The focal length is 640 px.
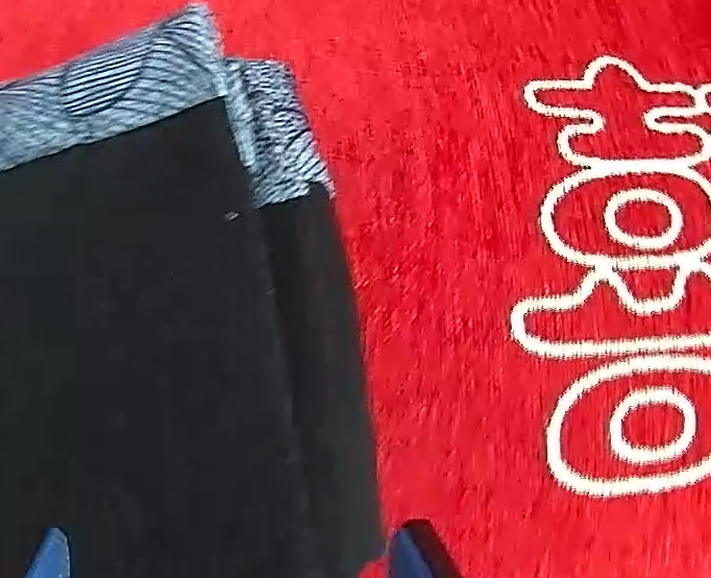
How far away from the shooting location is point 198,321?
17.1 centimetres

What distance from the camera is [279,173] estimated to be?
19.7cm

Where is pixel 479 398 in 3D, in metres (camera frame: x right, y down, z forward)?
(0.046, 0.039, 0.232)

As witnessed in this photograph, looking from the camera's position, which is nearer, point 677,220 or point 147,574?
point 147,574

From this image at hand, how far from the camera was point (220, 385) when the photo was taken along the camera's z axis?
166mm

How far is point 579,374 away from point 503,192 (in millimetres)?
77

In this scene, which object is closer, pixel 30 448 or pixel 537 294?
pixel 30 448

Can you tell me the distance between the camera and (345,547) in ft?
0.538

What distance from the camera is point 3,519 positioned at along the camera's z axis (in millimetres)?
161

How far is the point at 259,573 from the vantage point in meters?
0.153

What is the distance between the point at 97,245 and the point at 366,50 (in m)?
0.162

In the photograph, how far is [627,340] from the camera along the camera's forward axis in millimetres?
235

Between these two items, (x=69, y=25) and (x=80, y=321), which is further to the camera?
(x=69, y=25)

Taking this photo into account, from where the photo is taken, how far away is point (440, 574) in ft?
0.305

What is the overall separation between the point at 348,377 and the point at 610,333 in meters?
0.116

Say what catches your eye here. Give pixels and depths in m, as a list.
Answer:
- folded pants (34, 391): 0.170 m

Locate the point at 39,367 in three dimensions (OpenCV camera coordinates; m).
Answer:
(-0.093, 0.022, 0.171)

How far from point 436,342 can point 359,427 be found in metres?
0.068
